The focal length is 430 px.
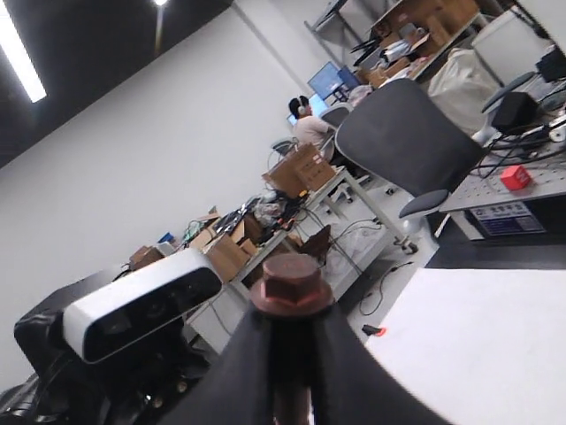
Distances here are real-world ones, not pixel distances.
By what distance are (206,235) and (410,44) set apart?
96.59 inches

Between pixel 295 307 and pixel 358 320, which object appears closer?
pixel 295 307

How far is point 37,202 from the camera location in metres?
3.56

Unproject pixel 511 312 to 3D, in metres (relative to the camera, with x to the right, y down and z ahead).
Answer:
(0.311, 0.165, 0.607)

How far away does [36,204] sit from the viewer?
355.5 centimetres

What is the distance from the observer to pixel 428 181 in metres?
1.55

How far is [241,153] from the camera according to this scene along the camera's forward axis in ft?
13.33

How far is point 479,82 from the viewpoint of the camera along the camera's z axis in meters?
3.10

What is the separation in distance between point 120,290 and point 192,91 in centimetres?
402.1

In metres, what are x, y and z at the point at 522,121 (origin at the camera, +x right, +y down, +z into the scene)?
(0.466, -0.143, 0.869)

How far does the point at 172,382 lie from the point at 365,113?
1.46 metres

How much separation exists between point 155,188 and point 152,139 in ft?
1.46

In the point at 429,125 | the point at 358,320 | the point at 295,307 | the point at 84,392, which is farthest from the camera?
the point at 358,320

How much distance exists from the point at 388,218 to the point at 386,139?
1394mm

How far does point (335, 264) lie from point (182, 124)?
77.88 inches

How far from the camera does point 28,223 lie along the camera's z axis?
3516 millimetres

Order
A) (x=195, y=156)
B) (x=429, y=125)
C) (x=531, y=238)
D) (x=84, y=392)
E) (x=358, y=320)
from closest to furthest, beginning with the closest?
(x=84, y=392), (x=531, y=238), (x=429, y=125), (x=358, y=320), (x=195, y=156)

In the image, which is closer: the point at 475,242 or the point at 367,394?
the point at 367,394

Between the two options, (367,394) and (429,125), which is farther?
(429,125)

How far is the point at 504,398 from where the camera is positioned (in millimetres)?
501

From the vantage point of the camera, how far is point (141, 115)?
12.765 feet

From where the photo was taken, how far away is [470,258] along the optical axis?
2.643ft

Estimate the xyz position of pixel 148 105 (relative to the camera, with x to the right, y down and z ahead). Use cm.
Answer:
(-126.5, -79.0, 392.3)
